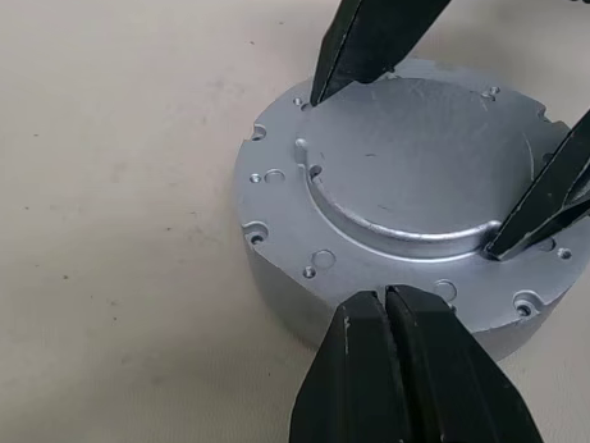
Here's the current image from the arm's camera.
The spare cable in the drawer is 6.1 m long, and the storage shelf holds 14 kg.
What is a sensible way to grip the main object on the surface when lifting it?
Firmly, by its outer sides
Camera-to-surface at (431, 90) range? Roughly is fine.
6 inches
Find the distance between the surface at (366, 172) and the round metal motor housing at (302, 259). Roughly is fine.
1 inch
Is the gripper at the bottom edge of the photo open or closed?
The gripper at the bottom edge is closed.
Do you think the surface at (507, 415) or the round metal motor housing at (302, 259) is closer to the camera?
The surface at (507, 415)
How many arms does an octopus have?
Eight arms
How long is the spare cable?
6.1 m
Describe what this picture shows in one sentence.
A round, silver-grey metal part with small holes around its rim sits on a pale surface, with black gripper fingers around and over it.
